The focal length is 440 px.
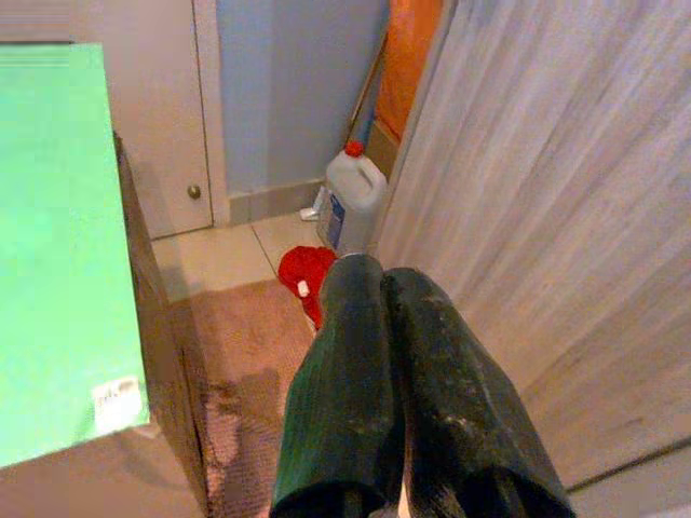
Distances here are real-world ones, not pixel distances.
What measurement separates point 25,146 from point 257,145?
567 mm

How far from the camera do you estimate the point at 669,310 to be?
0.372 meters

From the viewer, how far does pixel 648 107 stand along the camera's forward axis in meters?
0.353

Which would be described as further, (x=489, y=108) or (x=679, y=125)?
(x=489, y=108)

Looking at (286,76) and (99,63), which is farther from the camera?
(286,76)

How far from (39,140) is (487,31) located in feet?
1.495

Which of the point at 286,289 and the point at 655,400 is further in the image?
the point at 286,289

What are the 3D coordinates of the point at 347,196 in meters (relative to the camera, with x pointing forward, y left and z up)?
(0.877, -0.007, 0.112)

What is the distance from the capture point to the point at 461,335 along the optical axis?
6.9 cm

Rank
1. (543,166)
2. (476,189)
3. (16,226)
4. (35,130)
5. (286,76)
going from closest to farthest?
(16,226)
(35,130)
(543,166)
(476,189)
(286,76)

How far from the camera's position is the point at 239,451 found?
2.416 feet

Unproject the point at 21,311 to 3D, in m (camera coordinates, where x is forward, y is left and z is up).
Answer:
(0.269, 0.200, -0.037)

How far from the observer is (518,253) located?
50.9 centimetres

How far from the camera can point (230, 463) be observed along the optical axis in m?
0.723

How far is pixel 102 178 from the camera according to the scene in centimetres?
35.4

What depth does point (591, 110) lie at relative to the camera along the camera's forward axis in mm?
394

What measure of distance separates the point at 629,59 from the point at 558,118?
0.252ft

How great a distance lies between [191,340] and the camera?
84.5cm

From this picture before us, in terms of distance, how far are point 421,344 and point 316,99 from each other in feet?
2.911

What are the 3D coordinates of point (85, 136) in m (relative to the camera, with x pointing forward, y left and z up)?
(0.388, 0.230, 0.104)

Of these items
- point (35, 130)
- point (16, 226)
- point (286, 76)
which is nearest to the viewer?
point (16, 226)

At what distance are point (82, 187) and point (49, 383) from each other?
16.6cm

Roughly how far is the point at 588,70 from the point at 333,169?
0.571 meters
